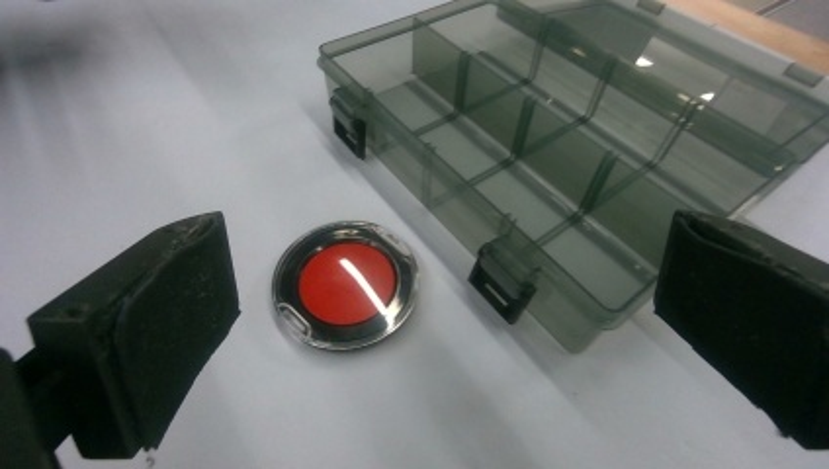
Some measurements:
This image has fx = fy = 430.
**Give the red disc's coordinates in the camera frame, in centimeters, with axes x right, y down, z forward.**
(-2.9, 1.8, 18.5)

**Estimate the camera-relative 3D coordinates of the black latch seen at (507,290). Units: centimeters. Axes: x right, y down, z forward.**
(3.6, 2.2, 16.4)

